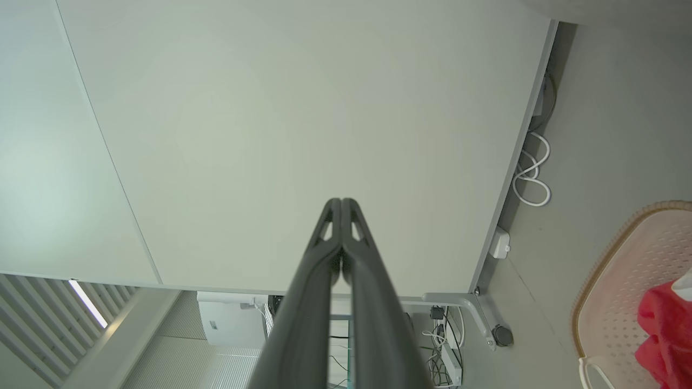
true distance pixel (153, 64) to pixel (69, 138): 368 millimeters
Distance (pixel (570, 115), pixel (616, 39)): 175 millimeters
pixel (620, 148) compared to pixel (373, 191), nearer: Pixel (620, 148)
